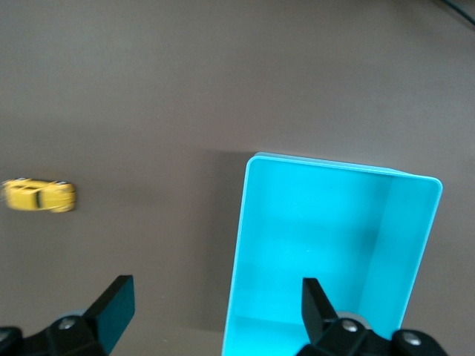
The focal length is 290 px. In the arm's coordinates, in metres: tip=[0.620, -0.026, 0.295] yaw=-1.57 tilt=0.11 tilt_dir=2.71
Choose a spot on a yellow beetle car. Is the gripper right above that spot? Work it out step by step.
Yellow beetle car: pixel (24, 193)
Spot straight below the gripper: (238, 177)
Offset right in the image: about -0.327 m
Offset up in the image: about -0.015 m
Image right, in the arm's axes = (cos(yaw), sin(yaw)) = (cos(-1.57), sin(-1.57)) = (0.001, -1.000)
Image up, in the arm's axes = (-sin(yaw), cos(yaw)) = (1.000, 0.001)
Move = offset right * image right + offset up * image up = -0.327 * (0.001, -1.000) + (-0.015) * (1.000, 0.001) = (-0.015, 0.327) m
New position = tip + move = (0.620, -0.026) + (-0.015, 0.327) = (0.605, 0.301) m
Distance to move = sqrt((-0.015)^2 + 0.327^2) = 0.327 m
Lined up (within 0.02 m)? 0.327 >= 0.02, so no
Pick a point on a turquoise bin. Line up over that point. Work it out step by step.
Turquoise bin: pixel (346, 225)
Spot straight below the gripper: (238, 177)
Offset right in the image: about 0.173 m
Offset up in the image: about -0.080 m
Image right, in the arm's axes = (cos(yaw), sin(yaw)) = (cos(-1.57), sin(-1.57)) = (0.001, -1.000)
Image up, in the arm's axes = (-sin(yaw), cos(yaw)) = (1.000, 0.001)
Move = offset right * image right + offset up * image up = 0.173 * (0.001, -1.000) + (-0.080) * (1.000, 0.001) = (-0.080, -0.173) m
New position = tip + move = (0.620, -0.026) + (-0.080, -0.173) = (0.540, -0.199) m
Distance to move = sqrt((-0.080)^2 + (-0.173)^2) = 0.191 m
Lined up to begin with (within 0.02 m)? 0.191 >= 0.02, so no
